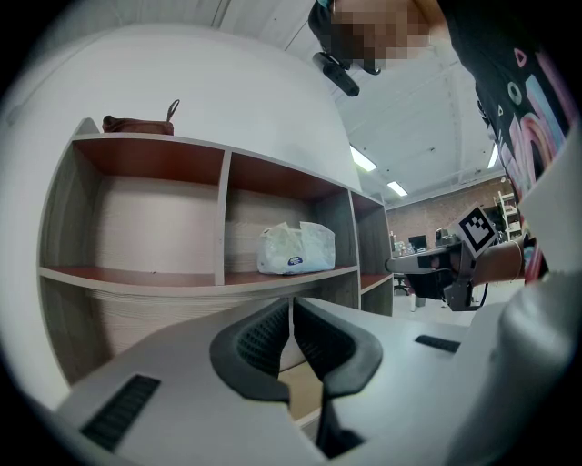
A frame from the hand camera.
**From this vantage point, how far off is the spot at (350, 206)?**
0.354 metres or so.

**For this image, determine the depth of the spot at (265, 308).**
Roughly 0.081 metres.

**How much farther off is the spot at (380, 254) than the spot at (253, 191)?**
My estimate is 0.174 metres.

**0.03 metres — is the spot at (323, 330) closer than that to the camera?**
No.

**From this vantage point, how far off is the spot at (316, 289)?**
The camera is 0.414 metres from the spot at (316, 289).

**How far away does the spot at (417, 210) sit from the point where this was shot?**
It's about 3.131 metres away.

